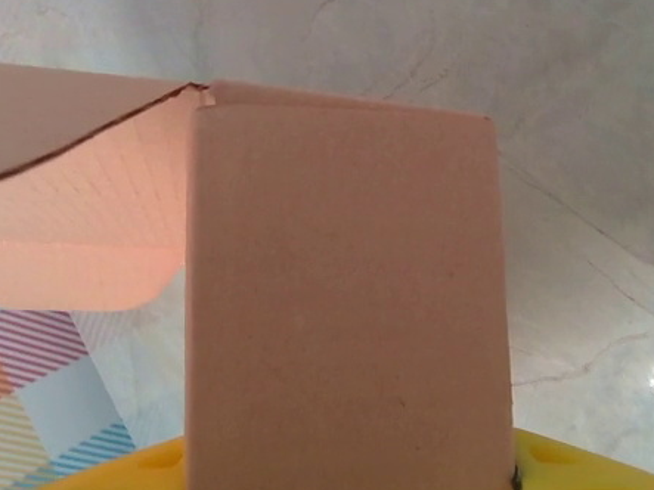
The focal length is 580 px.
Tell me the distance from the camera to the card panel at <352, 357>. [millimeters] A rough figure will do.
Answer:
~70 millimeters.
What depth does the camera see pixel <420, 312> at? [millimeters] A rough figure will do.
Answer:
~71 millimeters.
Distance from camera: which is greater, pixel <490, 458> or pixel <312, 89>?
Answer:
Pixel <312, 89>.
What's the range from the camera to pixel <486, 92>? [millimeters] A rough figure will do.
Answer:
~135 millimeters.
